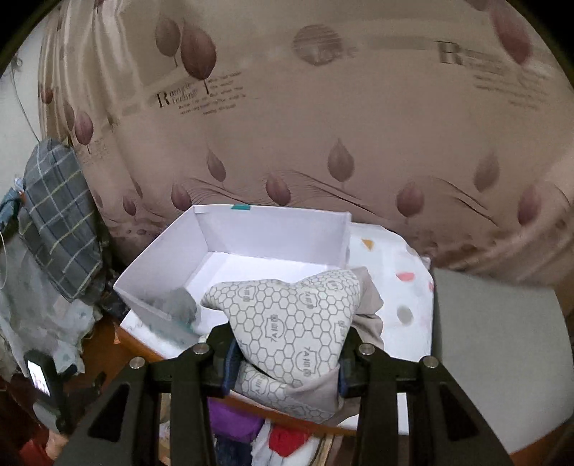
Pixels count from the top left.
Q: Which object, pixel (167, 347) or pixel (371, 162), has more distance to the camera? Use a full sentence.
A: Looking at pixel (167, 347) and pixel (371, 162), the one further back is pixel (371, 162).
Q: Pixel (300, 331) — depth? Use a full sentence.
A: Pixel (300, 331) is at a depth of 83 mm.
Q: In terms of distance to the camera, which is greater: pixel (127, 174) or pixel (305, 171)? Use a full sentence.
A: Of pixel (127, 174) and pixel (305, 171), the camera is farther from pixel (127, 174).
